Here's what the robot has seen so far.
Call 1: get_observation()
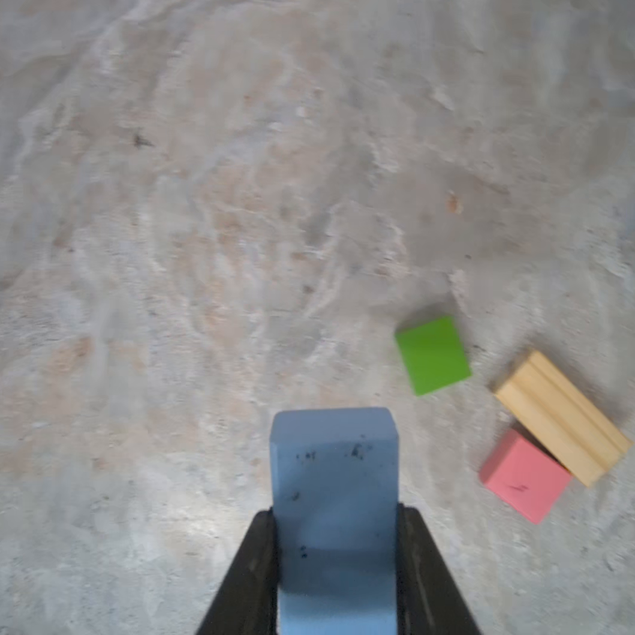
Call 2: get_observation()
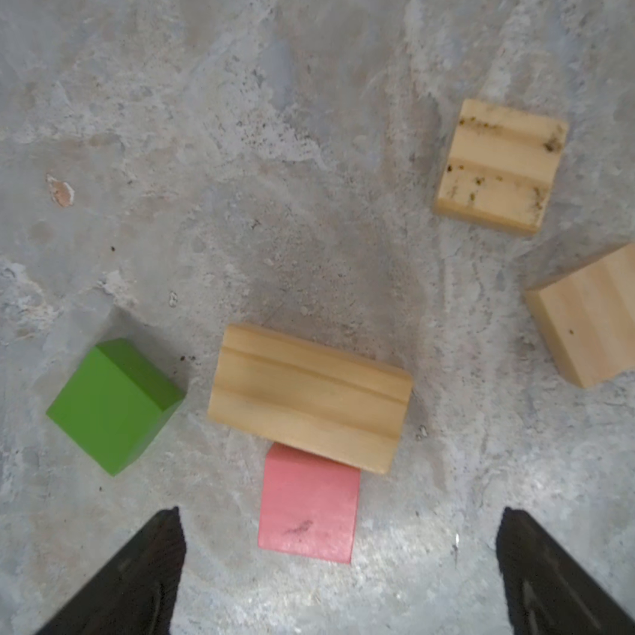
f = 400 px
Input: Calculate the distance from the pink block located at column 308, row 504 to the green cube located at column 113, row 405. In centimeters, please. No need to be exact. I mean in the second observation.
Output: 7 cm
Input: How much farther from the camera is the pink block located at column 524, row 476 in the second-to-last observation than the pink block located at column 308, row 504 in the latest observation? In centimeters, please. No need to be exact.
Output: 7 cm
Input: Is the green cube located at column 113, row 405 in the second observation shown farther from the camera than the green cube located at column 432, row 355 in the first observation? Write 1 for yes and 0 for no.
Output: 0
